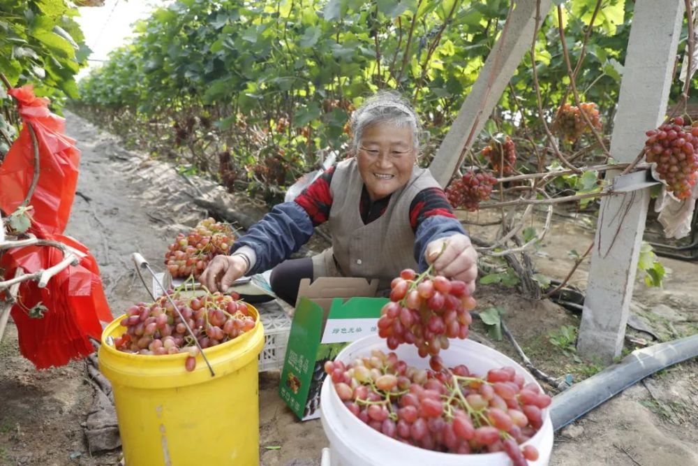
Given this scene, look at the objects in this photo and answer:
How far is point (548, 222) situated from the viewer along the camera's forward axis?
3.04 meters

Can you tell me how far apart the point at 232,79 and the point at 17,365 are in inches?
134

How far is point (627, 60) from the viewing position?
90.7 inches

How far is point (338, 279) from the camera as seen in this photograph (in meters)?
2.06

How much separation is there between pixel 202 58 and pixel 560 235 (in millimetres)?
4750

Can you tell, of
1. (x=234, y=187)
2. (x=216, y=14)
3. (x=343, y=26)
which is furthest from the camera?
(x=234, y=187)

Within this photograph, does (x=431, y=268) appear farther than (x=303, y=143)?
No

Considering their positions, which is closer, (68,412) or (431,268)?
(431,268)

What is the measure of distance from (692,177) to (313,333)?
6.29 feet

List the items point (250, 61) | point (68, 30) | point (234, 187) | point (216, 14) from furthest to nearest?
point (234, 187), point (216, 14), point (250, 61), point (68, 30)

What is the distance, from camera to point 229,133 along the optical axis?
723 cm

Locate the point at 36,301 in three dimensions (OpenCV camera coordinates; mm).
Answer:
(-1378, 302, 2018)

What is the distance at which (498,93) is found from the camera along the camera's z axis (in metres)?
2.50

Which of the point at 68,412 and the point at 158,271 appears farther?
the point at 158,271

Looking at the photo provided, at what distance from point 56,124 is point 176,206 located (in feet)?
15.5

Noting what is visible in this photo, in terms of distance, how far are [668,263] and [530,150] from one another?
1731mm

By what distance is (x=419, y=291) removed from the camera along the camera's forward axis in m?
1.04

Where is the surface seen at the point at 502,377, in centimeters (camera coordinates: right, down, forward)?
(34, 32, 103)

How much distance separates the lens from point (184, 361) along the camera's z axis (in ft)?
4.65

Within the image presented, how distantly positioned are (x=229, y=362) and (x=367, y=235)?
101cm

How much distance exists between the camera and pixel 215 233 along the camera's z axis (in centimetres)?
289

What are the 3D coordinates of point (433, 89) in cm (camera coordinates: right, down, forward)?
(63, -107, 339)

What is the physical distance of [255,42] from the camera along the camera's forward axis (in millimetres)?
3732
